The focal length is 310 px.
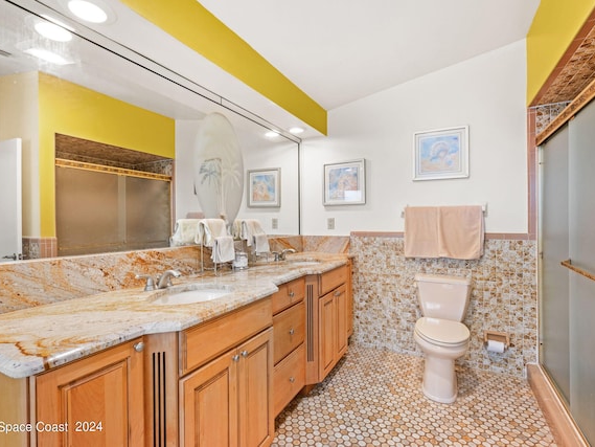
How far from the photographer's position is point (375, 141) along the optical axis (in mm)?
2760

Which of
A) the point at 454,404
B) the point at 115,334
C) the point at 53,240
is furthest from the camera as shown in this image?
the point at 454,404

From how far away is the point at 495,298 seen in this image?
234 cm

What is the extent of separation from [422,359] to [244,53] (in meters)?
2.62

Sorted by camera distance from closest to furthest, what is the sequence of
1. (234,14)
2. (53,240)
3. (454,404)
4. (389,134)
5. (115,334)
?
(115,334) < (53,240) < (234,14) < (454,404) < (389,134)

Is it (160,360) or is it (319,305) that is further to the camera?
(319,305)

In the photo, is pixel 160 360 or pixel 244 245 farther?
pixel 244 245

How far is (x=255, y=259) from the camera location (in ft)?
7.96

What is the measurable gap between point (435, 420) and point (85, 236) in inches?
83.6

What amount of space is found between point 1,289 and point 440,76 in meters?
2.99

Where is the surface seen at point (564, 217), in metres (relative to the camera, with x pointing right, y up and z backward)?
(1.50, 0.04, -1.77)

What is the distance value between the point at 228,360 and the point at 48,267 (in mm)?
782

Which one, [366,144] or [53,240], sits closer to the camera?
[53,240]

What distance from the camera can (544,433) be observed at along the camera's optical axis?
1.69 meters

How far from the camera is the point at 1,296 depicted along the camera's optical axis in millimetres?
1024

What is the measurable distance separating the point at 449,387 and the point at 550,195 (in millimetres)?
1397

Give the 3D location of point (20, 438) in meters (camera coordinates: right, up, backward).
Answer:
(-0.64, -0.49, -0.69)

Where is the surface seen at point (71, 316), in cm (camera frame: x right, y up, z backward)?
(-76, -31, -101)

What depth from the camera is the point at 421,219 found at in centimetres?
250

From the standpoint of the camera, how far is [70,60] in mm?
1315

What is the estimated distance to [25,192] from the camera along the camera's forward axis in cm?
120

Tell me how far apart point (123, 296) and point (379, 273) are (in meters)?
2.05

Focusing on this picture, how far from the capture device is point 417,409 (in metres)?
1.90
